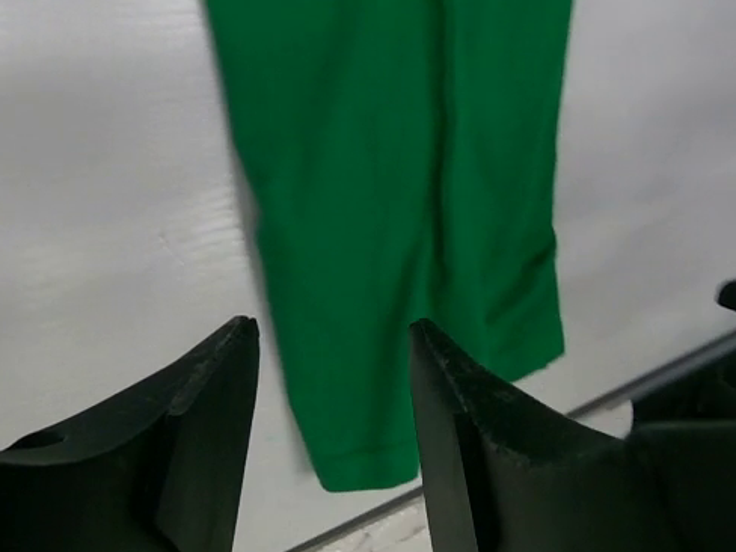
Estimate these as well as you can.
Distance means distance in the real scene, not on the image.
Euclidean the spot at pixel (525,11)–the spot at pixel (733,5)	19 cm
depth at the spot at pixel (733,5)	39 cm
direct distance the spot at pixel (414,543)–the spot at pixel (260,463)	14 cm
